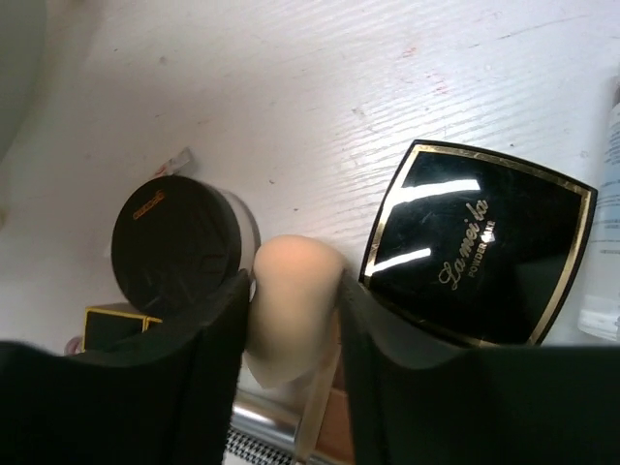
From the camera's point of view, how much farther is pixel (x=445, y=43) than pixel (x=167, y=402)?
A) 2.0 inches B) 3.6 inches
B
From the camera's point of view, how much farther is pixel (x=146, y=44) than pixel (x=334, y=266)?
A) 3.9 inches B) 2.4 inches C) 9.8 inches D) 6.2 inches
B
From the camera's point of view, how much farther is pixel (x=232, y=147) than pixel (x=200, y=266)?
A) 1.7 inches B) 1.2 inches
B
